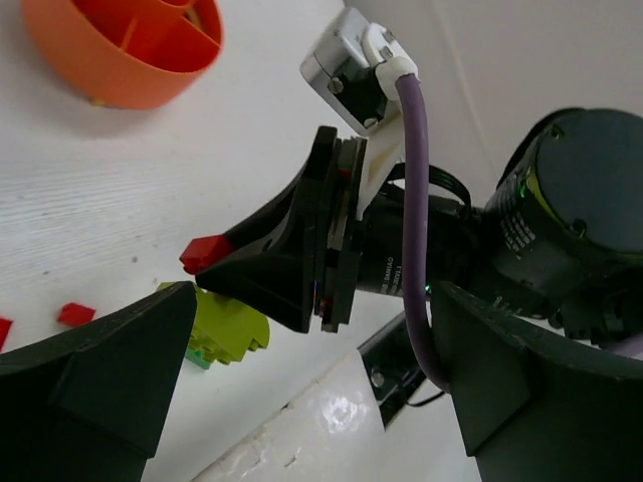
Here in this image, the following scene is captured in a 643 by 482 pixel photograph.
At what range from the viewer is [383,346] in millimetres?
606

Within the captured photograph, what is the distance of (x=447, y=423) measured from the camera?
27.55 inches

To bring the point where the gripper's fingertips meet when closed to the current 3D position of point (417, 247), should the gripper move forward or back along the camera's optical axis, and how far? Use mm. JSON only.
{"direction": "back", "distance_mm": 19}

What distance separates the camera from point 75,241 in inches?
12.97

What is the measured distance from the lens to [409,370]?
0.643m

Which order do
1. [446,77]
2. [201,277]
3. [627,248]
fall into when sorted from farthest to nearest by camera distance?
[446,77] > [201,277] > [627,248]

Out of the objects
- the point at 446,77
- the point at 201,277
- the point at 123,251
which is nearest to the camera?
the point at 201,277

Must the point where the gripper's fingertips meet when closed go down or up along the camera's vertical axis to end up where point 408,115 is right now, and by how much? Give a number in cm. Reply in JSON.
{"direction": "up", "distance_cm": 6.1}

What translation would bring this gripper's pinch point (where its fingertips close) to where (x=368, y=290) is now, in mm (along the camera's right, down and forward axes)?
(30, 8, 67)

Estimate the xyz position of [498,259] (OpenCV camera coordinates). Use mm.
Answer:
(77, 6, 174)

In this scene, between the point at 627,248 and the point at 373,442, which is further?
the point at 373,442

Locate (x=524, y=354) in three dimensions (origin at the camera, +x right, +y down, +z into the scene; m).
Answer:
(0.041, 0.022, 0.080)

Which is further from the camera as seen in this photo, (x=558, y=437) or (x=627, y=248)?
(x=627, y=248)

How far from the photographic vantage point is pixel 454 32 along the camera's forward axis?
754 mm

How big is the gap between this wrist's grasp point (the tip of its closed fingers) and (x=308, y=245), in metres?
0.040

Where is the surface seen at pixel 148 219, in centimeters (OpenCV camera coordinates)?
(-17.1, -2.6, 38.1)

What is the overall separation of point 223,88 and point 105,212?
0.230m

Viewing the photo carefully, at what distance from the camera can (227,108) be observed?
48.9cm

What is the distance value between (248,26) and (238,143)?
0.195 meters

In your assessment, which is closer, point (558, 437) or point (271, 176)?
point (558, 437)

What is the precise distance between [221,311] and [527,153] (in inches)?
7.73

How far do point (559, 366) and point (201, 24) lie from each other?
16.99 inches

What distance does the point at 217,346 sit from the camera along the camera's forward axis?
0.830 feet

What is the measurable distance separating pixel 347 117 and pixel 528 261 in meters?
0.096

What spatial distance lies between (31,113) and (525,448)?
1.339 feet

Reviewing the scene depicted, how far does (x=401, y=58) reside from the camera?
0.482ft

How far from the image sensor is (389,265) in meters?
0.201
